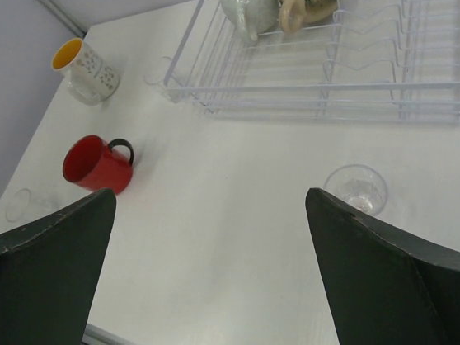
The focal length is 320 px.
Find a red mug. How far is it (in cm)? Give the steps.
Pixel: (97, 167)
Edge pixels: (64, 159), (132, 167)
Apparent span = sqrt((132 - 64)^2 + (167 - 159)^2) = 68 px
Physical span: about 11.7 cm
Depth = focal length * physical span / apparent span = 320 * 11.7 / 68 = 55.1 cm
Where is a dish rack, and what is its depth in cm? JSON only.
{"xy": [392, 58], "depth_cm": 46.4}
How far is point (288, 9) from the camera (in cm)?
48.8
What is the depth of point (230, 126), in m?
0.540
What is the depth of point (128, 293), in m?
0.480
